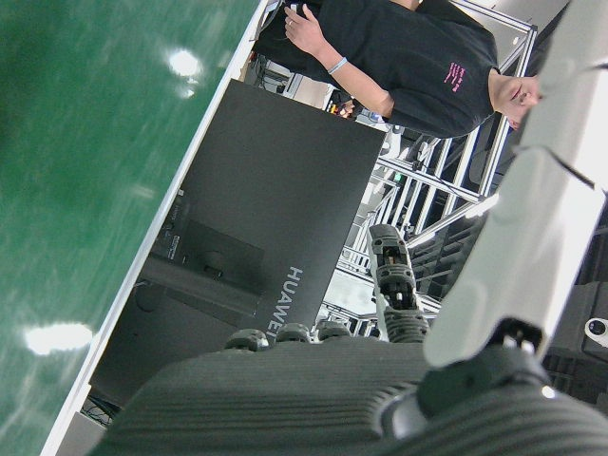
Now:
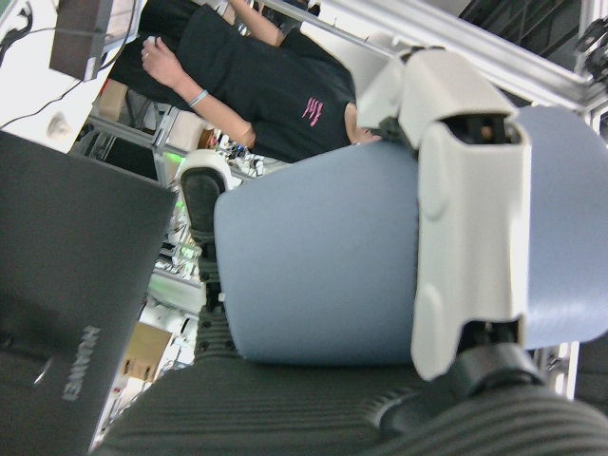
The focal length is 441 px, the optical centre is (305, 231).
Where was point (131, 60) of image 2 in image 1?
[274, 30]
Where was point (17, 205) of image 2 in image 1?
[228, 144]
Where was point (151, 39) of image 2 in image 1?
[293, 7]
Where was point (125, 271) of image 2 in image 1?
[331, 210]
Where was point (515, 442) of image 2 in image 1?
on the gripper
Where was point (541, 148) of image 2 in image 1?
out of view
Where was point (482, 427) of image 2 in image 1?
on the gripper
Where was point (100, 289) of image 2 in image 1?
[305, 228]
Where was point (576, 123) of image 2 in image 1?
out of view
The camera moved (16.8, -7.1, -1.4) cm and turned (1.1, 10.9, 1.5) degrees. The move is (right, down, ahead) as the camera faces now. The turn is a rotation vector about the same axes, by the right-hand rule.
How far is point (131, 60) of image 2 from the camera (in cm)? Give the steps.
Same point in image 1: (274, 30)
Lens distortion: small
Corrected for the turn = (274, 30) rotated by (-1.1, -10.9, -1.5) degrees = (183, 36)
Disparity in x = 183 - 131 = 52 px
Pixels from centre = 183 - 305 = -122 px
Depth = (focal length * move right - pixels from centre * move ahead) / disparity = (441 * 16.8 - (-122) * (-1.4)) / 52 = (7408.8 - 170.8) / 52 = 7238 / 52 = 139.2 cm
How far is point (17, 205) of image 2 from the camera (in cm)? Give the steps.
Same point in image 1: (228, 144)
Lens distortion: small
Corrected for the turn = (228, 144) rotated by (-1.1, -10.9, -1.5) degrees = (136, 152)
Disparity in x = 136 - 17 = 119 px
Pixels from centre = 136 - 305 = -169 px
Depth = (focal length * move right - pixels from centre * move ahead) / disparity = (441 * 16.8 - (-169) * (-1.4)) / 119 = (7408.8 - 236.6) / 119 = 7172.2 / 119 = 60.3 cm
